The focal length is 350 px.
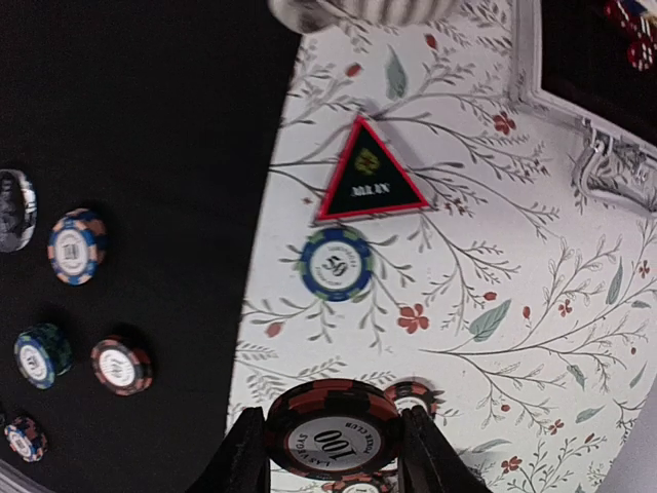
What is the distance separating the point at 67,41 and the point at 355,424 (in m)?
0.28

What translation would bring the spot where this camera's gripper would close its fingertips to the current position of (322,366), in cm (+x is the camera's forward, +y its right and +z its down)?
(10.3, -0.6, 1.9)

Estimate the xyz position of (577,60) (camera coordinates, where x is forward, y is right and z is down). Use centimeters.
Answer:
(15.6, 15.1, -11.2)

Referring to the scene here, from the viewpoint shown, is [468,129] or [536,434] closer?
[468,129]

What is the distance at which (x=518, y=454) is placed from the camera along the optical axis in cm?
21.0

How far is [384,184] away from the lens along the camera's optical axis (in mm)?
178

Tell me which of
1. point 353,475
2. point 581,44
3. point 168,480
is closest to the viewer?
point 353,475

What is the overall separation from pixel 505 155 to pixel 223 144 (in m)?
0.16

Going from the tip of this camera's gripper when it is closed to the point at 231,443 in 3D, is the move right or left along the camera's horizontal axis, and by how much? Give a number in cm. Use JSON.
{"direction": "left", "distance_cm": 2.5}

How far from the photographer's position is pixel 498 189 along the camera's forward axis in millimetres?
184

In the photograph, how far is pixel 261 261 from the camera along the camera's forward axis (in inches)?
7.36

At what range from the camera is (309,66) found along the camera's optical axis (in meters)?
0.17

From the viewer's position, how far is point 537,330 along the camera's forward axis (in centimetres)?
19.6

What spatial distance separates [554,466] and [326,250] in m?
0.27

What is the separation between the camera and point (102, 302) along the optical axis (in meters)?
0.19

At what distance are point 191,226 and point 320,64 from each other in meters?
0.11

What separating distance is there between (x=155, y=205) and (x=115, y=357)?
98 mm

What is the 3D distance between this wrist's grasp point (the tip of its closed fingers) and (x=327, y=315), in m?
0.10

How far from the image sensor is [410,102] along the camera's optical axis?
0.580 feet

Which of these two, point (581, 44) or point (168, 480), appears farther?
point (168, 480)

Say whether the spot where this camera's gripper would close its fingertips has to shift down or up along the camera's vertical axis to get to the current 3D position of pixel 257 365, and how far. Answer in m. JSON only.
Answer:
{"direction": "down", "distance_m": 0.019}

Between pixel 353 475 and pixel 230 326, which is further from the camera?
pixel 230 326

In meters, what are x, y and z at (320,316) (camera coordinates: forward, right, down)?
(0.192, -0.005, 0.040)

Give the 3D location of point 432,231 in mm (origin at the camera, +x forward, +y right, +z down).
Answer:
(186, 56, -7)

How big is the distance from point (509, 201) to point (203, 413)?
23.0 centimetres

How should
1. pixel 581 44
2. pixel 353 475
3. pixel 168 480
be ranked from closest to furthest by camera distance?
pixel 353 475 < pixel 581 44 < pixel 168 480

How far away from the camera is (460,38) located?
0.563ft
